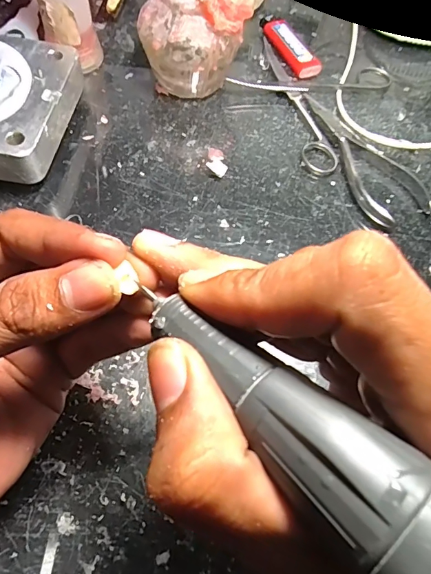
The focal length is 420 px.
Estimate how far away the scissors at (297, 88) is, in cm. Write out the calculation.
Edge pixels: (227, 82), (385, 72)
True size parallel to the image plane ≈ 12.6 cm
Size in pixels = √((385 - 227)² + (82 - 72)²) = 158 px
Distance = focal length · true size / size in pixels = 420 · 12.6 / 158 = 33.5 cm
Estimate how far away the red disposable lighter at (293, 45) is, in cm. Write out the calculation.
Edge pixels: (263, 18), (314, 77)
True size parallel to the image plane ≈ 6.8 cm
Size in pixels = √((314 - 263)² + (77 - 18)²) = 78 px
Distance = focal length · true size / size in pixels = 420 · 6.8 / 78 = 36.6 cm
